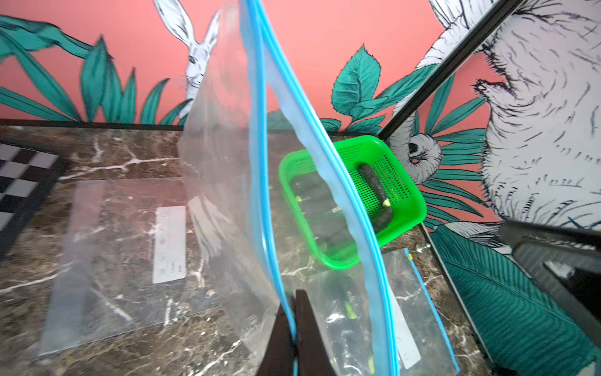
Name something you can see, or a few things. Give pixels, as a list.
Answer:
- zipper (312, 136)

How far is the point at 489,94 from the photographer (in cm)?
56.0

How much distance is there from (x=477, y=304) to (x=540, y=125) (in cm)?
46.1

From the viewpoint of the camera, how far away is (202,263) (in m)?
0.416

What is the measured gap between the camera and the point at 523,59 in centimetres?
49.7

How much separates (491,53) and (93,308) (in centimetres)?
100.5

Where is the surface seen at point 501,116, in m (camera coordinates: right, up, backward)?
(0.530, 0.158, -0.537)

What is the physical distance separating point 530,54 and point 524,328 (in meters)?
0.607

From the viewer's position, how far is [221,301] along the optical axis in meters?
0.395

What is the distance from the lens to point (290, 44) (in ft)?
1.599

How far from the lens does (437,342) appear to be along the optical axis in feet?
1.611

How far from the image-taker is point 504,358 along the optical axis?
1.779ft

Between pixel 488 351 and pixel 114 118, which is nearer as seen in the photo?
pixel 114 118

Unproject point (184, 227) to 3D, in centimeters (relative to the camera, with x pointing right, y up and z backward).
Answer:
(-22.9, -8.7, -43.6)

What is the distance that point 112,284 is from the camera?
0.358m

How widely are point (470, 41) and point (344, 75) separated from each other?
350mm

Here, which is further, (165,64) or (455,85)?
(455,85)

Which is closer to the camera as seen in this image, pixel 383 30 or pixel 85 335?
pixel 85 335
